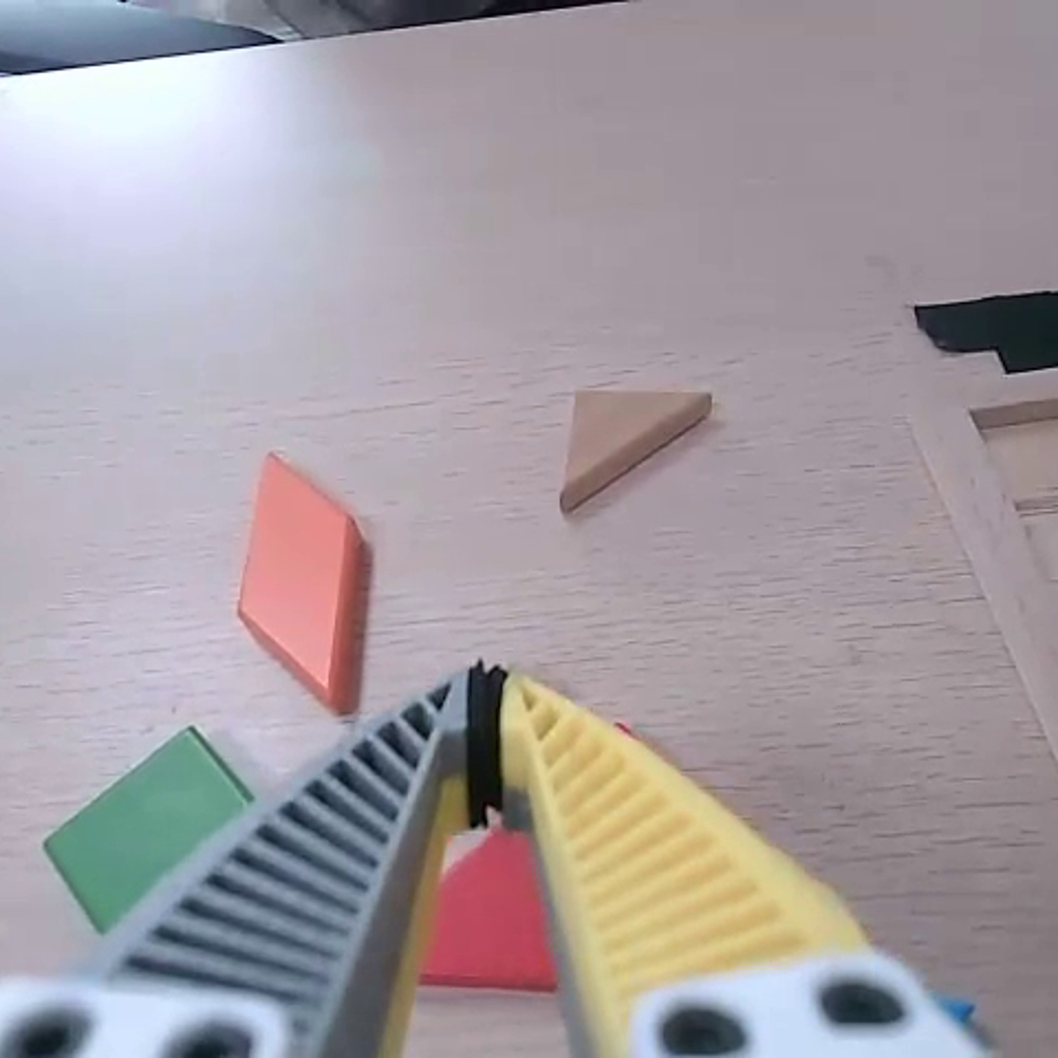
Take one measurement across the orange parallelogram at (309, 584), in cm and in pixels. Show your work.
Actual span ≈ 2.9 cm
Edge pixels: (241, 579), (368, 590)
Span in pixels = √((368 - 241)² + (590 - 579)²) = 127 px
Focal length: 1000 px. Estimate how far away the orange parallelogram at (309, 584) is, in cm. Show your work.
Distance = focal length · actual span / span in pixels = 1000 · 2.9 / 127 = 22.8 cm
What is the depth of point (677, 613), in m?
0.22
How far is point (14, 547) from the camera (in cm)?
25.5
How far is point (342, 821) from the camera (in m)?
0.10
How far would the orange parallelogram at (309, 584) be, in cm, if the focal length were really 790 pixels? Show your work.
Distance = focal length · actual span / span in pixels = 790 · 2.9 / 127 = 18.0 cm
